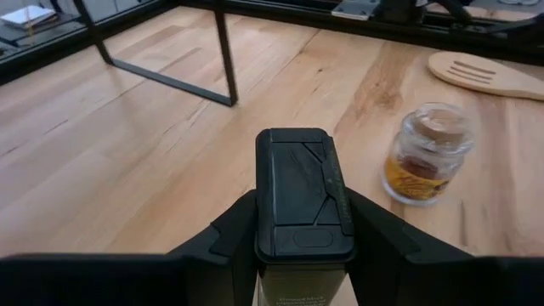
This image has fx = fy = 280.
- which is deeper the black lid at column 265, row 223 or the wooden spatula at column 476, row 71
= wooden spatula
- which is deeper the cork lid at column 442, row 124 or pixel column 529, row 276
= cork lid at column 442, row 124
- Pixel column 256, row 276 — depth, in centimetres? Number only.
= 9.0
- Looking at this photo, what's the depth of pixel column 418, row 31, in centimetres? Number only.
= 34.3
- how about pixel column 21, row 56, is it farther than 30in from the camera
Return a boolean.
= false
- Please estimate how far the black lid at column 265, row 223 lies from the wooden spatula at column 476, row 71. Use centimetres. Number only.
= 32.3
